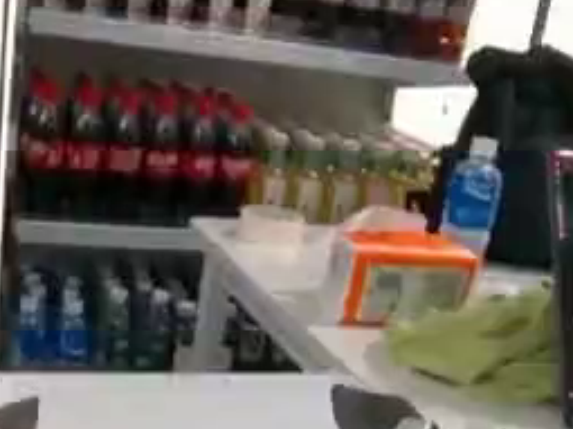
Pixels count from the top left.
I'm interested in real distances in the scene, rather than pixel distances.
Input: What is the direct line distance between pixel <268, 400> and pixel <55, 288>?
Output: 0.90 m
Input: Compared with pixel <268, 400>, is pixel <189, 245> closer to the camera?
Output: No
Input: Check whether the distance from the camera to pixel <387, 263> exceeds 0.5 m.
Output: Yes
Input: From where this photo was taken, how far away is pixel <531, 5>?
Output: 2.11 m
Input: What's the depth of pixel <396, 147> in this frame?
Output: 1.54 m
Input: How far is it from pixel <396, 147> over to pixel <189, 245>?
Output: 0.47 m
Input: Depth reading at pixel <55, 288>?
Output: 1.39 m
